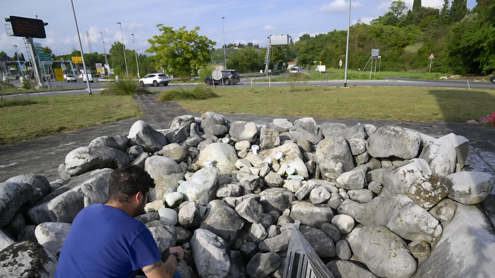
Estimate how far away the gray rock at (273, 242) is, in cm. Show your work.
Edges: (258, 247), (290, 233)
Physical size ≈ 41.5 cm
Apparent size = sqrt((290 - 258)^2 + (247 - 233)^2) = 35 px
Focal length ≈ 290 px
Depth = focal length * physical size / apparent size = 290 * 41.5 / 35 = 343.9 cm
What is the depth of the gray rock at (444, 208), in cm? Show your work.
Edges: (435, 217), (454, 201)
Physical size ≈ 28.3 cm
Apparent size = sqrt((454 - 435)^2 + (217 - 201)^2) = 25 px
Depth = focal length * physical size / apparent size = 290 * 28.3 / 25 = 328.3 cm
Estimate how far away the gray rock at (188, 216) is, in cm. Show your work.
Edges: (189, 201), (189, 228)
Physical size ≈ 32.9 cm
Apparent size = 228 - 201 = 27 px
Depth = focal length * physical size / apparent size = 290 * 32.9 / 27 = 353.4 cm
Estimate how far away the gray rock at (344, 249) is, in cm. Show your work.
Edges: (343, 239), (343, 260)
Physical size ≈ 24.0 cm
Apparent size = 260 - 239 = 21 px
Depth = focal length * physical size / apparent size = 290 * 24.0 / 21 = 331.4 cm
